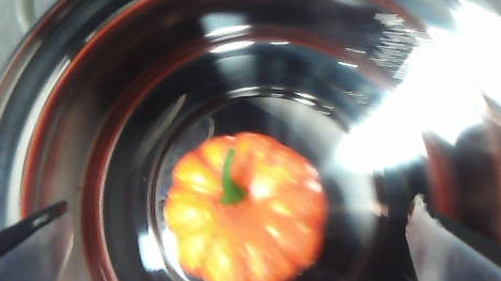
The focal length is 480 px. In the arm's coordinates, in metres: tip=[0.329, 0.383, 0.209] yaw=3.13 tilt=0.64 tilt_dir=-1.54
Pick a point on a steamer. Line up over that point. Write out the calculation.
Steamer: pixel (131, 91)
Going straight down, the gripper lands at: (245, 231)
Gap right in the image ≈ -0.061 m
Gap up in the image ≈ 0.072 m
Image right, in the arm's axes = (cos(yaw), sin(yaw)) = (cos(3.13), sin(3.13)) = (-1.000, 0.012)
Image up, in the arm's axes = (-sin(yaw), cos(yaw)) = (-0.012, -1.000)
Move = gap right × image right + gap up × image up = -0.061 × (-1.000, 0.012) + 0.072 × (-0.012, -1.000) = (0.060, -0.073) m
Goal = tip + move = (0.329, 0.383) + (0.060, -0.073) = (0.389, 0.310) m
Distance to move = √(0.060² + (-0.073)²) = 0.094 m
Lined up to begin with (within 0.02 m)? 0.094 ≥ 0.02, so no
